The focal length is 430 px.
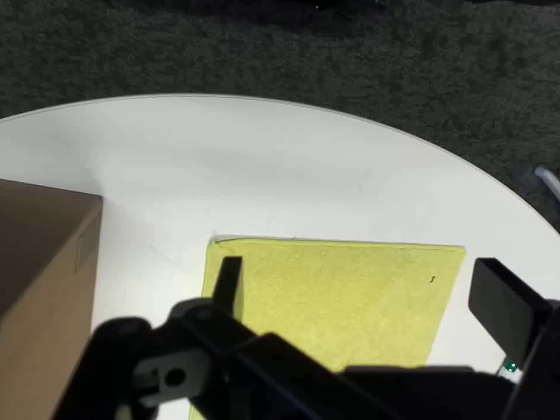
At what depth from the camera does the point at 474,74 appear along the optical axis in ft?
4.139

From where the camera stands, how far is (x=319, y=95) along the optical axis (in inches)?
48.59

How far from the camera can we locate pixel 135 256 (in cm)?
48.6

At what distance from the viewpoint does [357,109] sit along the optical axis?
1262mm

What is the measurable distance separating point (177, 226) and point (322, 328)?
0.225m

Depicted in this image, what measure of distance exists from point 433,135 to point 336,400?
1348 millimetres

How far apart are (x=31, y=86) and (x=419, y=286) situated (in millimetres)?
1133

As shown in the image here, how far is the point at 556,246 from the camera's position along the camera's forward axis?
534 mm

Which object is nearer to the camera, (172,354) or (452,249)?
(172,354)

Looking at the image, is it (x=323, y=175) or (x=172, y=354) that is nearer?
(x=172, y=354)

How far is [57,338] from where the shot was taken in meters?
0.388

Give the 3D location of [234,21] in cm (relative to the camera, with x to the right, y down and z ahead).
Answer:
(-12.2, -50.2, 114.1)

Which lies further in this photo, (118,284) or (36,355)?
(118,284)

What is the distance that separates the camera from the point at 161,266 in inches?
19.43

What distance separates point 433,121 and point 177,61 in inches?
30.26

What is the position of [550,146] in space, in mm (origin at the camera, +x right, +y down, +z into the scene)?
(866, -203, 1376)

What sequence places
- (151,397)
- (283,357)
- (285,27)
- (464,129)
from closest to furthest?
1. (283,357)
2. (151,397)
3. (285,27)
4. (464,129)

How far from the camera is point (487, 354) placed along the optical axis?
592mm

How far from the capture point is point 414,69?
1236 mm

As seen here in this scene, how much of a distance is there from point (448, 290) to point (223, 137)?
1.121 feet

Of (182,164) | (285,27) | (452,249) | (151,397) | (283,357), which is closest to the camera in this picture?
(283,357)

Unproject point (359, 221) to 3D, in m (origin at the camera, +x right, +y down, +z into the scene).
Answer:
(0.093, 0.014, 0.500)

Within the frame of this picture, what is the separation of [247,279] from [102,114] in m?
0.239
